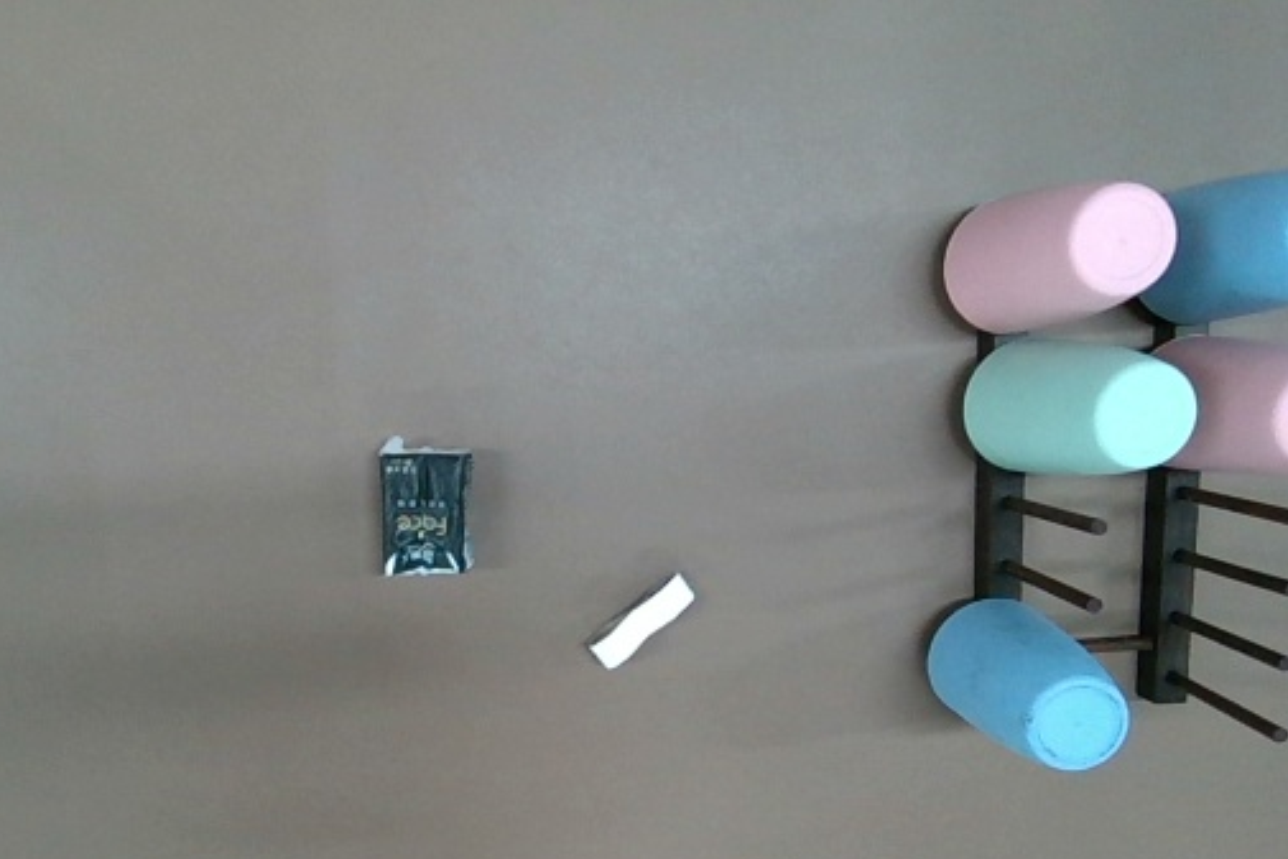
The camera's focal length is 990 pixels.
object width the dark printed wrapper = 0.048 metres
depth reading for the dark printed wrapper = 0.572 metres
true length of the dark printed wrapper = 0.071 metres
